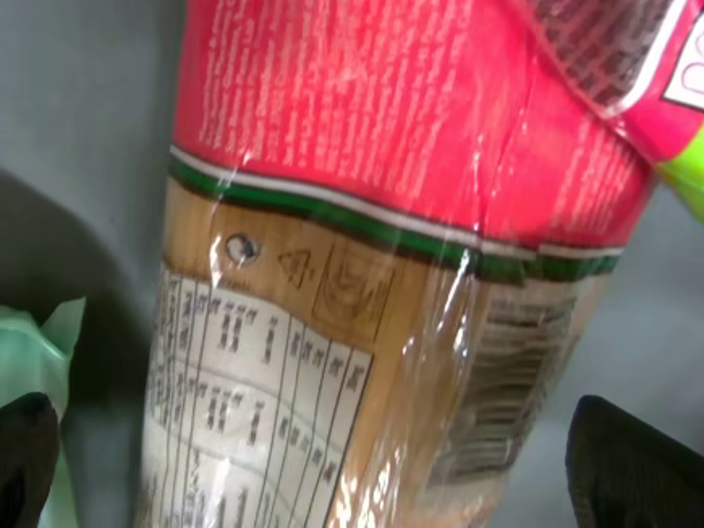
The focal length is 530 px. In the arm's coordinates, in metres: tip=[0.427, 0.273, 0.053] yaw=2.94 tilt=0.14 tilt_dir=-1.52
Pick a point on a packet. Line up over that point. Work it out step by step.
Packet: pixel (678, 25)
Spot straight below the gripper: (298, 424)
Offset right in the image ≈ 0.041 m
Offset up in the image ≈ 0.066 m
Image right, in the arm's axes = (cos(yaw), sin(yaw)) = (cos(2.94), sin(2.94)) = (-0.980, 0.200)
Image up, in the arm's axes = (-sin(yaw), cos(yaw)) = (-0.200, -0.980)
Move = offset right · image right + offset up · image up = 0.041 · (-0.980, 0.200) + 0.066 · (-0.200, -0.980) = (-0.053, -0.056) m
Goal = tip + move = (0.427, 0.273) + (-0.053, -0.056) = (0.374, 0.217) m
Length of the move = √((-0.053)² + (-0.056)²) = 0.077 m
Lined up already (within 0.02 m)? 0.077 ≥ 0.02, so no
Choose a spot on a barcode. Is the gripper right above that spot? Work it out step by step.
Barcode: pixel (520, 349)
Spot straight below the gripper: (298, 424)
Offset right in the image ≈ 0.034 m
Offset up in the image ≈ 0.021 m
Image right, in the arm's axes = (cos(yaw), sin(yaw)) = (cos(2.94), sin(2.94)) = (-0.980, 0.200)
Image up, in the arm's axes = (-sin(yaw), cos(yaw)) = (-0.200, -0.980)
Move = offset right · image right + offset up · image up = 0.034 · (-0.980, 0.200) + 0.021 · (-0.200, -0.980) = (-0.038, -0.014) m
Goal = tip + move = (0.427, 0.273) + (-0.038, -0.014) = (0.389, 0.259) m
Length of the move = √((-0.038)² + (-0.014)²) = 0.040 m
Lined up (within 0.02 m)? 0.040 ≥ 0.02, so no
